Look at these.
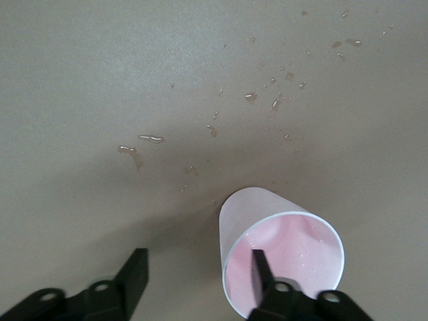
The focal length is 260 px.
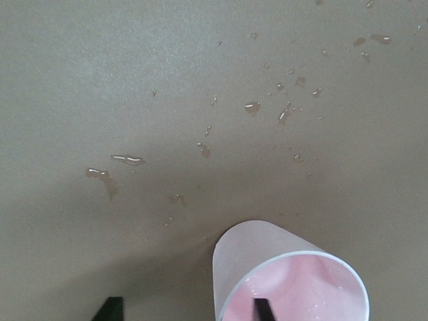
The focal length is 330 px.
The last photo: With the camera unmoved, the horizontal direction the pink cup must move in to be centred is left.
